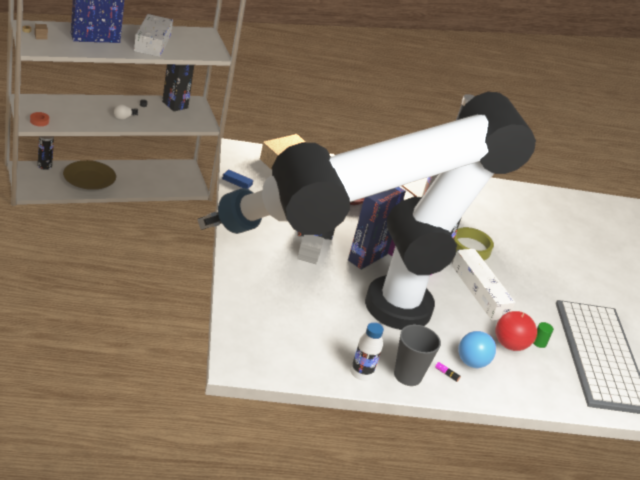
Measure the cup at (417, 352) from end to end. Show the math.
True span: about 10.8 cm
Opposite edges: (413, 385), (422, 326)
Span in pixels = sqrt((422 - 413)^2 + (385 - 326)^2) = 60 px
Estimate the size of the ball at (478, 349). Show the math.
True span: about 6.8 cm
Opposite edges: (458, 349), (495, 349)
Span in pixels = 495 - 458 = 37 px
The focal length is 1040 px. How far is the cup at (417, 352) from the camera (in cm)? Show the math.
Depth = focal length * true span / span in pixels = 1040 * 10.8 / 60 = 187.2 cm
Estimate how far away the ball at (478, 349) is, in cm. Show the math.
Depth = focal length * true span / span in pixels = 1040 * 6.8 / 37 = 191.1 cm
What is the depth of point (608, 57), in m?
5.76
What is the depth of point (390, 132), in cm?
458.5
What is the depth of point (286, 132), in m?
4.41
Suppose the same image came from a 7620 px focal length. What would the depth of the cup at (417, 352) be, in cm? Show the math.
Depth = focal length * true span / span in pixels = 7620 * 10.8 / 60 = 1371.6 cm
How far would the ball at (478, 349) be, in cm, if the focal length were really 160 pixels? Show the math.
Depth = focal length * true span / span in pixels = 160 * 6.8 / 37 = 29.4 cm
